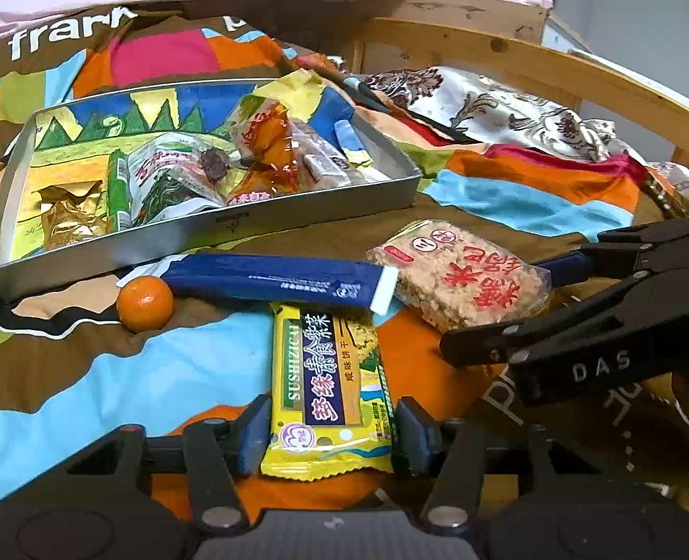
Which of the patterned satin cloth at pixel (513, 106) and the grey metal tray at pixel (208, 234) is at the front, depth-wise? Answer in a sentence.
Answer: For the patterned satin cloth at pixel (513, 106) versus the grey metal tray at pixel (208, 234), closer to the camera is the grey metal tray.
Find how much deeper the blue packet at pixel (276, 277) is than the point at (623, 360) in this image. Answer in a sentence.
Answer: The difference in camera distance, the blue packet at pixel (276, 277) minus the point at (623, 360), is 11 centimetres.
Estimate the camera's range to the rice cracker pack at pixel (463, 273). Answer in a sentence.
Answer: The depth of the rice cracker pack at pixel (463, 273) is 20 centimetres.
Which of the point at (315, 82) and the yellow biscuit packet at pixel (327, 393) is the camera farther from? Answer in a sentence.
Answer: Between the point at (315, 82) and the yellow biscuit packet at pixel (327, 393), the object deeper in the scene is the point at (315, 82).
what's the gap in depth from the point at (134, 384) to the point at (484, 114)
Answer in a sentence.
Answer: The extra depth of the point at (484, 114) over the point at (134, 384) is 25 centimetres.
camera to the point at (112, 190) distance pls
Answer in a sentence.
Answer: From the viewpoint of this photo, the point at (112, 190) is 25 centimetres away.
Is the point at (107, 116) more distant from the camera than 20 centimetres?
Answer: Yes.
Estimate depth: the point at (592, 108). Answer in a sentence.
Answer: Seen from the camera, the point at (592, 108) lies at a depth of 38 centimetres.
